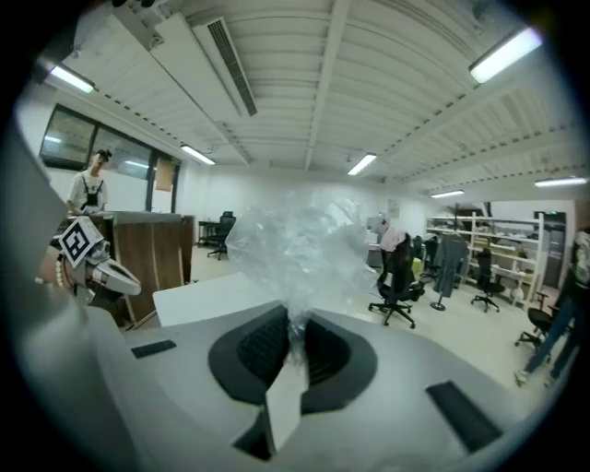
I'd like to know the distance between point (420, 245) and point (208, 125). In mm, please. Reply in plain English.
In the real scene, point (420, 245) and point (208, 125) are separated by 5986 mm, point to point.
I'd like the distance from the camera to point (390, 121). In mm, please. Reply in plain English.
Point (390, 121) has a depth from the camera of 1520 mm.
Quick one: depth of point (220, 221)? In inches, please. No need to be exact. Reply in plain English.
The estimated depth of point (220, 221) from the camera is 138 in.
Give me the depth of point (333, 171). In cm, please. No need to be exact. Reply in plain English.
Looking through the camera, point (333, 171) is about 377 cm away.
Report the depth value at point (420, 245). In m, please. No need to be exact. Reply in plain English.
Along the camera's viewing axis, point (420, 245) is 3.25 m out.
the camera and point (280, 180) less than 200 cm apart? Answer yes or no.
No.
